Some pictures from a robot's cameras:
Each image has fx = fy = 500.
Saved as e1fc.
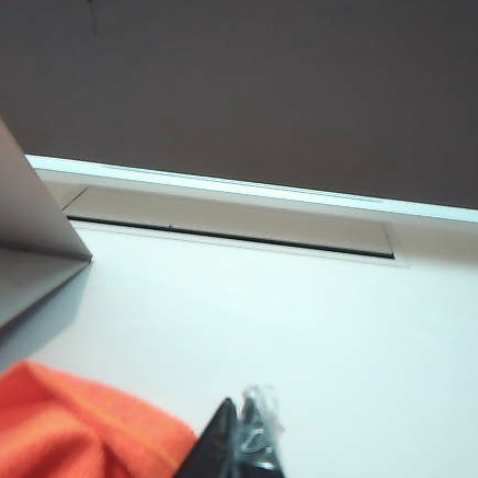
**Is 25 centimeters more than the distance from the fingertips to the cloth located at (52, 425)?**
yep

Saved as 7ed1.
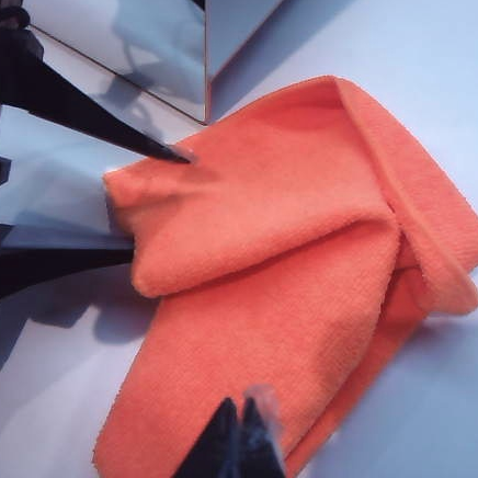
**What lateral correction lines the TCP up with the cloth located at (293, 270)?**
0.9 centimeters right

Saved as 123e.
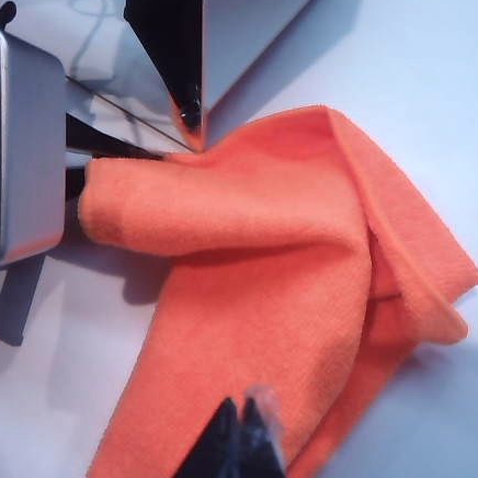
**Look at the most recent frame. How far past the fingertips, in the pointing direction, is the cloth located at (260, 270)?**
11.9 centimeters

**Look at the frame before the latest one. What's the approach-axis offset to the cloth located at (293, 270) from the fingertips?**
11.0 centimeters

